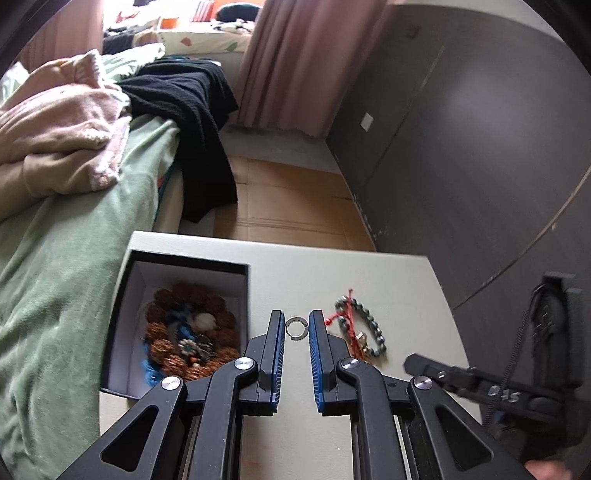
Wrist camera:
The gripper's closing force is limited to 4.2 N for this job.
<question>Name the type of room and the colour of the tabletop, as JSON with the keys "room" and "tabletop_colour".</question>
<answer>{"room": "bedroom", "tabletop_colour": "white"}</answer>
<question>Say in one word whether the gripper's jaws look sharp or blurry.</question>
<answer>Sharp</answer>
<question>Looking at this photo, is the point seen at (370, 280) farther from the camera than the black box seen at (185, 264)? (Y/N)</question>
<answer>Y</answer>
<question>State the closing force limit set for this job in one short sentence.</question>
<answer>The closing force limit is 4.2 N.</answer>
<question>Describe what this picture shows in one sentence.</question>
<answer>A gripper holds a small ring above a white table with an open box of brown beaded items and a dark beaded bracelet, next to a bed with blankets.</answer>
